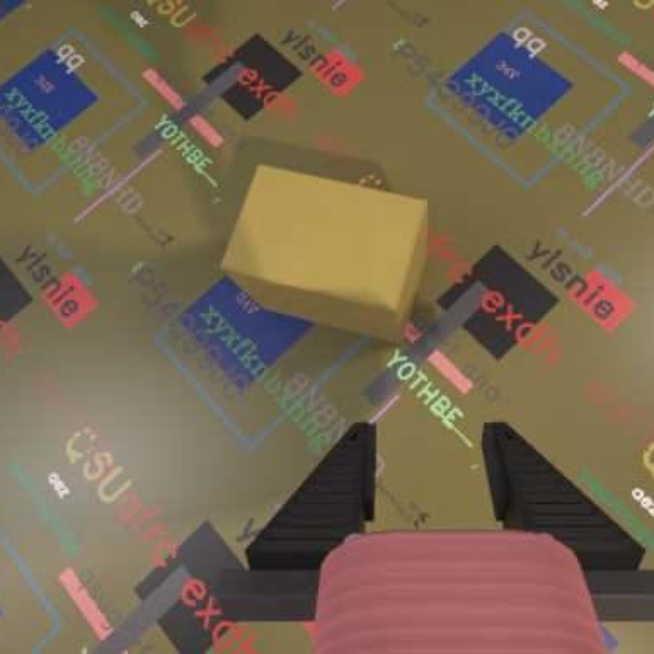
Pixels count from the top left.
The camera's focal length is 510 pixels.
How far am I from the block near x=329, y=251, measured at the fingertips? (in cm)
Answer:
8.1 cm.
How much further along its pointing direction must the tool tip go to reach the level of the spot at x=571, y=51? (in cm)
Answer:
20.3 cm.
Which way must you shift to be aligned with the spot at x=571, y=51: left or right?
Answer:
Right.
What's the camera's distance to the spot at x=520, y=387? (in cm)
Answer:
23.1 cm.
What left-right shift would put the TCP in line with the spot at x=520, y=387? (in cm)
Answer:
4.8 cm to the right.
